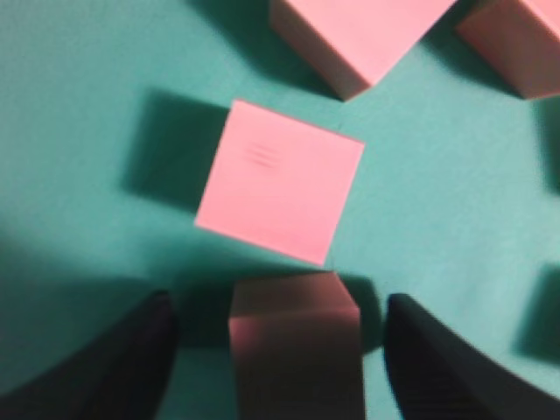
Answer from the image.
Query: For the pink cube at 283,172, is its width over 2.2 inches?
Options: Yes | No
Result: No
